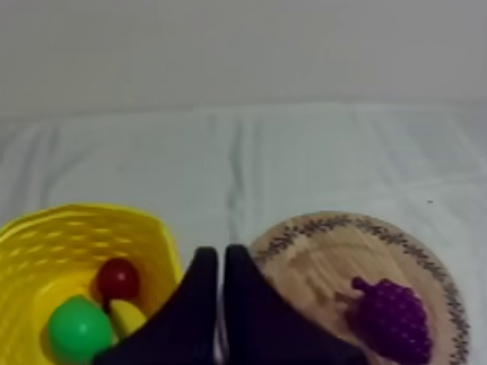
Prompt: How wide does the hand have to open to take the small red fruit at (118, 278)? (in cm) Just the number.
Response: 4.6

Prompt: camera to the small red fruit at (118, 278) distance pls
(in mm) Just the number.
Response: 460

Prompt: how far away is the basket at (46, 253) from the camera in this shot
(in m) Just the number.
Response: 0.450

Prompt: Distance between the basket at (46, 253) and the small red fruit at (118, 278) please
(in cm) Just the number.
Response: 8.4

